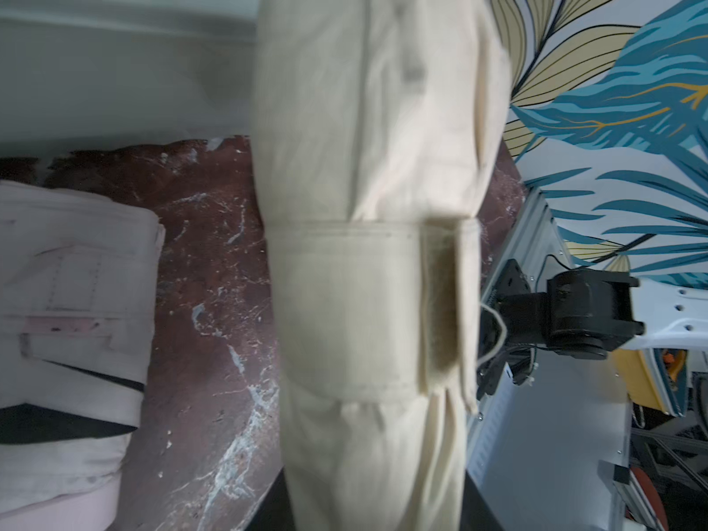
### What's the camera depth reading for the spot at pixel (x=438, y=255)?
2.2 inches

### What's the camera depth reading for the spot at pixel (x=628, y=125)?
17.9 inches

### What's the camera depth reading for the spot at pixel (x=210, y=240)?
8.9 inches

### What's the camera depth reading for the spot at pixel (x=145, y=302)?
6.7 inches

### What's the camera depth reading for the spot at pixel (x=36, y=269)?
5.4 inches

### What's the camera depth reading for the spot at pixel (x=529, y=207)?
21.7 inches

